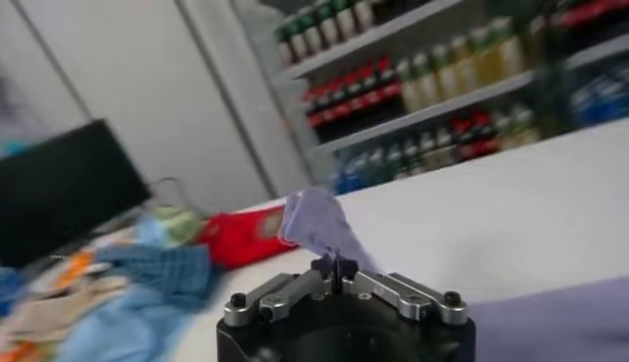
[request] Work out how far the spot at [487, 321] is from the camera's viewpoint. Tell me briefly.
[reply] Around 0.29 m.
[request] Give the depth of the spot at [359, 94] relative to the camera. Tell me briefly.
[reply] About 1.35 m.
[request] Distance from the spot at [70, 51] to the spot at [263, 170]? Tell me briefly.
[reply] Around 1.65 m.
[request] I want to know how far the spot at [110, 120] is from the camera. Answer in a sentence.
[reply] The depth is 2.50 m.
[request] Determine the distance from the spot at [98, 22] to the spot at [487, 321]. Answer in a sentence.
[reply] That's roughly 2.77 m.
[request] how far is the spot at [359, 94] from the spot at [282, 193] in real life
Tell me briefly.
[reply] Around 1.20 m, point to point.
[request] depth from camera for the spot at [282, 193]
Tell me briefly.
[reply] Estimated at 2.38 m.
[request] What is the distance between the camera and the spot at [263, 170]? Tell me briefly.
[reply] Roughly 2.33 m from the viewpoint.
